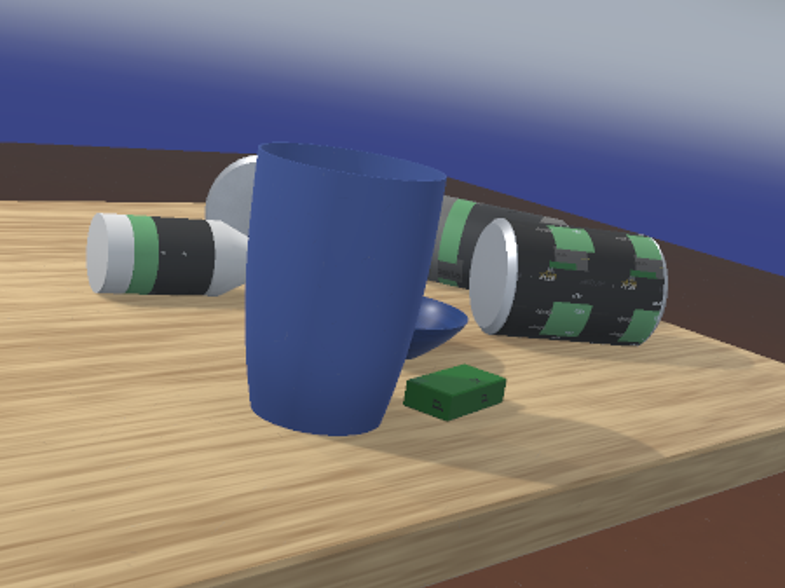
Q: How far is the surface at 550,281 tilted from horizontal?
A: ~77°
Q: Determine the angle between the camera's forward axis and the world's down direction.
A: ~77°
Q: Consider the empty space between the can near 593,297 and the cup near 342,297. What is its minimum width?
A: ~15.3 cm
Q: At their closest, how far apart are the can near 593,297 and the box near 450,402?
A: ~9.9 cm
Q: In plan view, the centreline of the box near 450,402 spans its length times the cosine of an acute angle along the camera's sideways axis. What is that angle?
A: ~54°
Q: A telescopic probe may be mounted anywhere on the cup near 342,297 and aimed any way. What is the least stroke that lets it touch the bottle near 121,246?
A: ~14.0 cm
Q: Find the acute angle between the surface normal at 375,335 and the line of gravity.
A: ~84°
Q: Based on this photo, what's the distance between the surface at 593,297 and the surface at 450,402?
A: ~19.1 cm
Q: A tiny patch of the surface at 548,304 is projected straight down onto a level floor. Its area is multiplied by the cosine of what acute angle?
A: ~80°
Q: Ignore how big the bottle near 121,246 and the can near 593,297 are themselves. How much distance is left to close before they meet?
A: ~12.9 cm
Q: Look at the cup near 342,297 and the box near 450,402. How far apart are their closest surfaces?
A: ~1.5 cm
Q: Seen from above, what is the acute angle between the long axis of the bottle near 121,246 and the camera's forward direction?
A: ~60°
